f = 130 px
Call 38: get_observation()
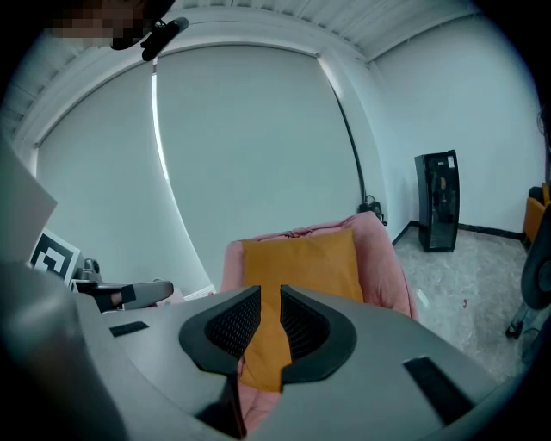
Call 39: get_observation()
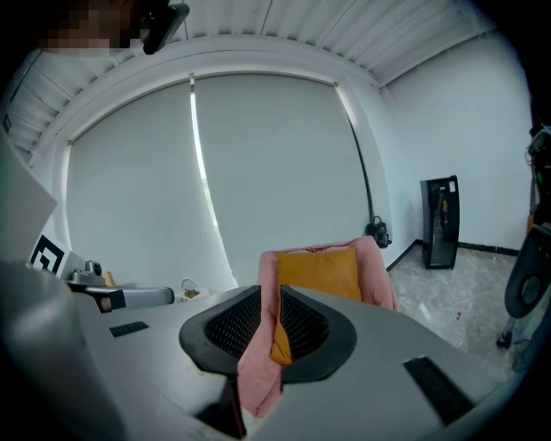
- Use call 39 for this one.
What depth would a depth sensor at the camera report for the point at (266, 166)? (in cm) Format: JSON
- {"result_cm": 97.8}
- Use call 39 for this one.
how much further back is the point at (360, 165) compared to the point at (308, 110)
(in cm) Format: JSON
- {"result_cm": 25.4}
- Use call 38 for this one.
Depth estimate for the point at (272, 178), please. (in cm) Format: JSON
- {"result_cm": 87.3}
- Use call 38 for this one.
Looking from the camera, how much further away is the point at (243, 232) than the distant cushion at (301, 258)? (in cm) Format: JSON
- {"result_cm": 49.1}
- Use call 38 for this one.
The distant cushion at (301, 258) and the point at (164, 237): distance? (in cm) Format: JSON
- {"result_cm": 87.4}
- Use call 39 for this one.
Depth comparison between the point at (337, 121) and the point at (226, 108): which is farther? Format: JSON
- {"result": "point at (337, 121)"}
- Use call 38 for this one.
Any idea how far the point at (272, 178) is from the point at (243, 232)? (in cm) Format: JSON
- {"result_cm": 42.1}
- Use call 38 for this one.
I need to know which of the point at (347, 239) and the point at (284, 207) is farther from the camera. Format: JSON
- {"result": "point at (284, 207)"}
